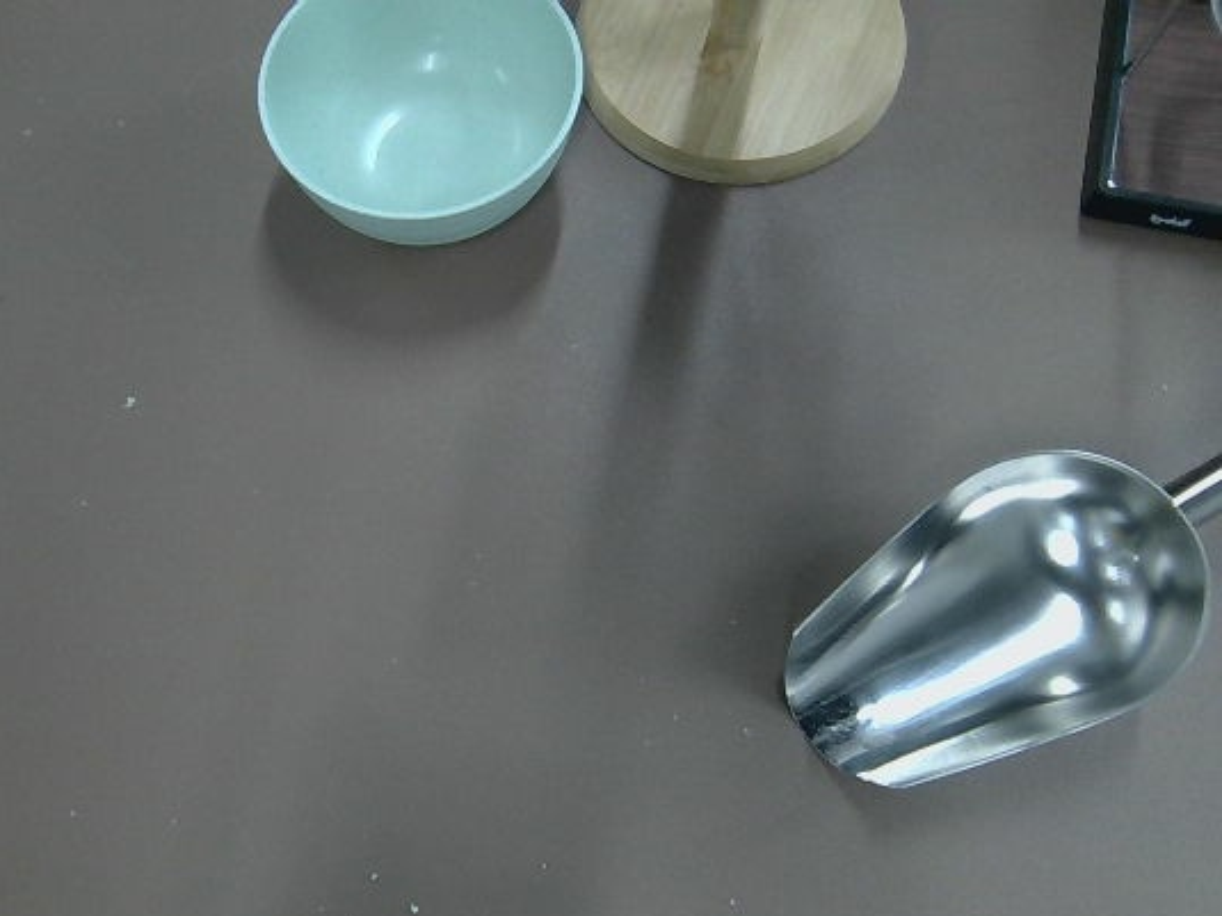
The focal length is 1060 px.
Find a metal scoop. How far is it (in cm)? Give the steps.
Location: (1035, 604)
Edge pixels: (969, 479), (1058, 736)
Span in pixels = sqrt((1058 - 969)^2 + (736 - 479)^2) = 272 px
Real span: about 9.7 cm
Depth = focal length * real span / span in pixels = 1060 * 9.7 / 272 = 37.8 cm
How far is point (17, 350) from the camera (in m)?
0.477
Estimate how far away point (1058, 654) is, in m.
0.381
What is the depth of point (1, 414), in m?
0.469
